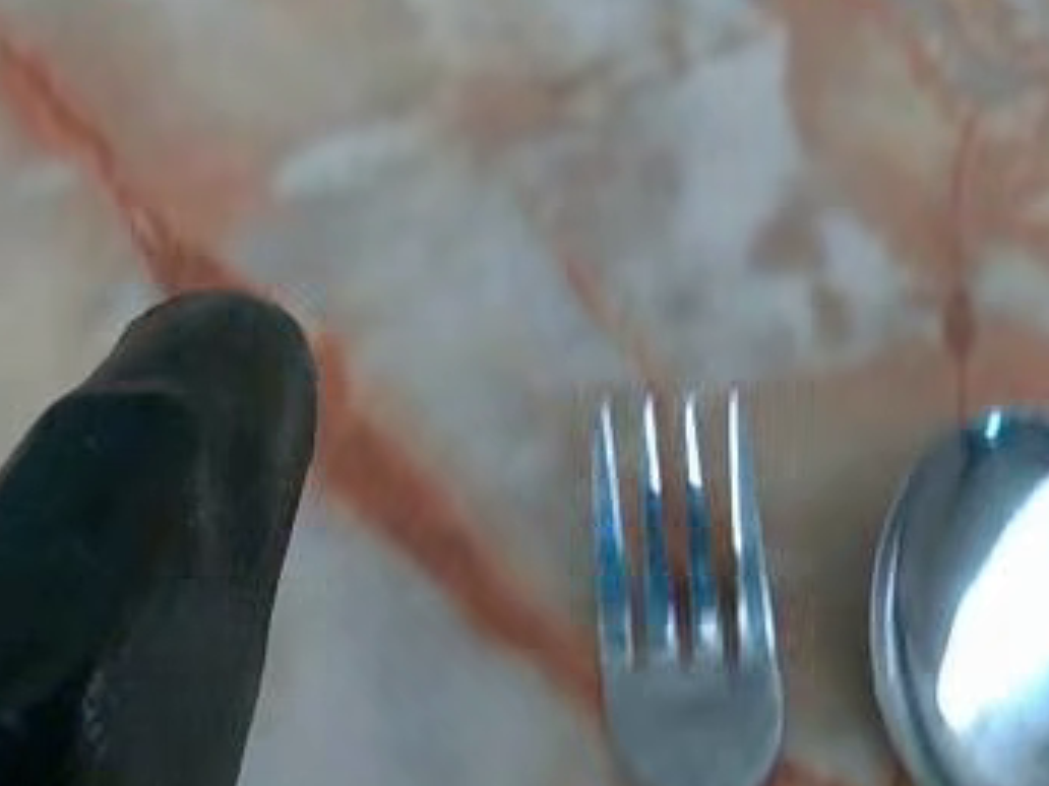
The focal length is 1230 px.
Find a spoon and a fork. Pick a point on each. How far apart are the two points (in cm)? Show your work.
Spoon: pixel (1041, 714), depth ≈ 14.8 cm
Fork: pixel (693, 699), depth ≈ 16.4 cm
Difference across the image ≈ 4.0 cm
Depth difference = 16.4 - 14.8 = 1.6 cm
Distance = √(difference across the image² + depth difference²) = √(4.0² + 1.6²) = 4.3 cm
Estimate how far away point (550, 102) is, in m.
0.226
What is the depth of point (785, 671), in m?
0.167
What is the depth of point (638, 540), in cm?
17.8
